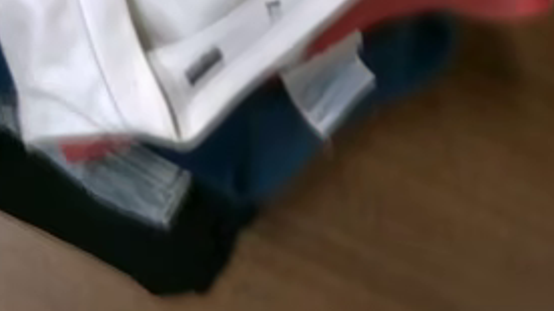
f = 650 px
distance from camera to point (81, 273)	32.7 cm.
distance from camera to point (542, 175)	37.9 cm.
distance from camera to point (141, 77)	20.0 cm.
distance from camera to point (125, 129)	20.5 cm.
